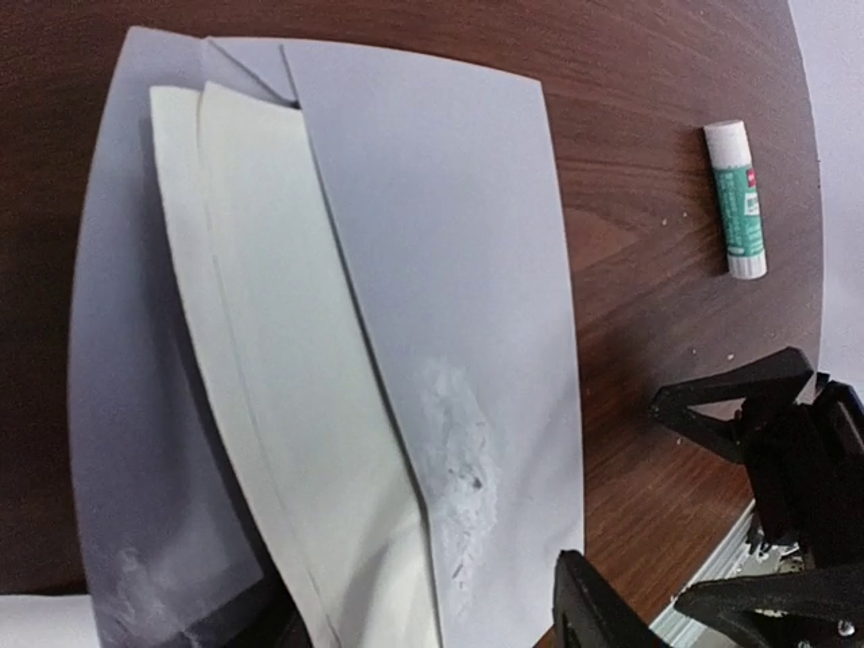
A robot ignoring depth compares the image sizes of the white glue stick at (724, 135) and the envelope at (434, 147). Would it underestimate or overestimate the true size of the white glue stick at (724, 135) relative to the envelope at (434, 147)?

underestimate

Would the white glue stick at (724, 135) be cut away before the middle if you cropped the photo bit by bit from its left side?

no

If a perception system reported the white glue stick at (724, 135)'s side relative to the gripper in the camera view without error, which side would it report, right or left?

right

Moving straight from the camera at a steady speed, which of the envelope at (434, 147) or the white glue stick at (724, 135) would be reached later?

the white glue stick

